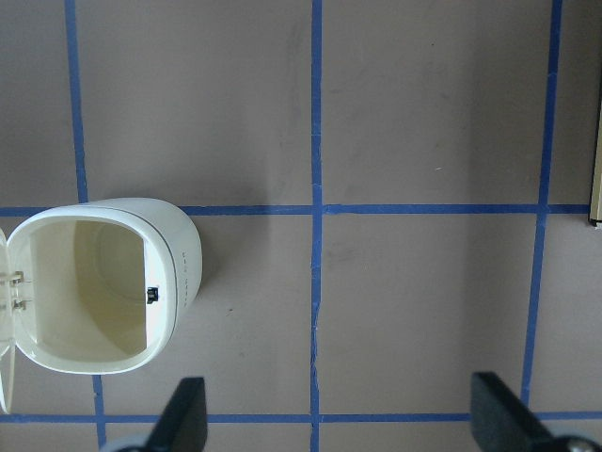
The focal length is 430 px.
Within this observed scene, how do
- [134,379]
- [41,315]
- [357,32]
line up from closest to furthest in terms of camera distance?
[41,315] → [357,32] → [134,379]

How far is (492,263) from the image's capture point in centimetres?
46.3

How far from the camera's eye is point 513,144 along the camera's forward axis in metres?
0.44

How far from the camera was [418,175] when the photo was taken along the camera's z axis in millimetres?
448

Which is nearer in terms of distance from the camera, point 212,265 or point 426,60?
point 426,60

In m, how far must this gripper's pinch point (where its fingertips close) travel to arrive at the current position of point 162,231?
0.23

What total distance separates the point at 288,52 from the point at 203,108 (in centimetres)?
10.1

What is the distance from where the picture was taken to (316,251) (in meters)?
0.46

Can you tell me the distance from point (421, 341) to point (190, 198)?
11.54 inches

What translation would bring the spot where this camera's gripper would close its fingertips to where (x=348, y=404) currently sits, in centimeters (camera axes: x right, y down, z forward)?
(3.6, 14.4, 33.0)

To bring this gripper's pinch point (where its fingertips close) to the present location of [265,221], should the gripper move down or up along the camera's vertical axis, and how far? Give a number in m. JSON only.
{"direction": "up", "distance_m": 0.061}

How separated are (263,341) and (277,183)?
174 mm

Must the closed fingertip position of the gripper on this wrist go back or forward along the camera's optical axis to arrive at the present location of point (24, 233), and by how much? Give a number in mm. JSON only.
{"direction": "forward", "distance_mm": 161}

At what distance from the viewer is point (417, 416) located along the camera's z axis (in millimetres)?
492

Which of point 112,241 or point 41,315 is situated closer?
point 41,315

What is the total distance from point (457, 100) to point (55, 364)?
0.43 meters

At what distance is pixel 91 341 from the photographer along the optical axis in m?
0.38

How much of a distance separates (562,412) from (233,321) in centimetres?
38.8

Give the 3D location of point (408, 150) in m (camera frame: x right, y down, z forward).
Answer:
(0.104, -0.074, 0.444)

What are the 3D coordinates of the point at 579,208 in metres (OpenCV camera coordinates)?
(0.286, -0.015, 0.453)

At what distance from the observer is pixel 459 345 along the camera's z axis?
47.9 cm

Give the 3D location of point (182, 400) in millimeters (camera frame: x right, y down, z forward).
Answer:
(-36, 52, 127)

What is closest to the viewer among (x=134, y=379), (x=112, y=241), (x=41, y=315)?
(x=41, y=315)

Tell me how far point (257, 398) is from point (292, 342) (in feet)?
0.26

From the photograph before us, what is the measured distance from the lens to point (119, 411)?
49.2cm

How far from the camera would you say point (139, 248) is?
1.485 ft
